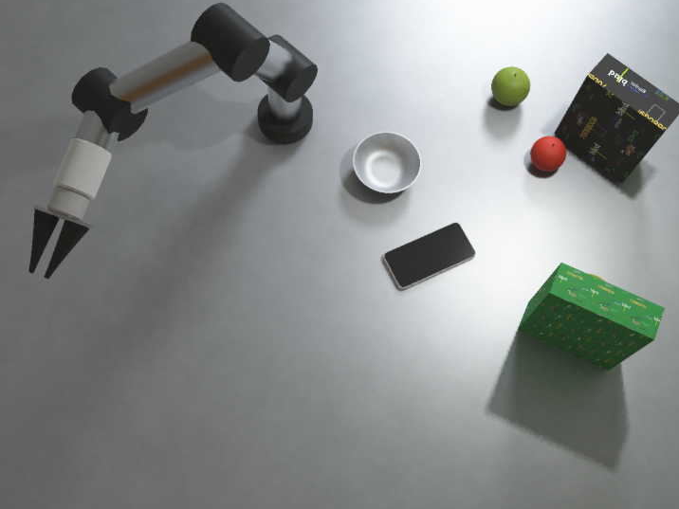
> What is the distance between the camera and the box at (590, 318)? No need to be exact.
about 1.2m
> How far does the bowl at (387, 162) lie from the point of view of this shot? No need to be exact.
about 1.5m
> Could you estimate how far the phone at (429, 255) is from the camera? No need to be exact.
about 1.4m
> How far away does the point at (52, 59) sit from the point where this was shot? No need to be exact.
about 1.6m
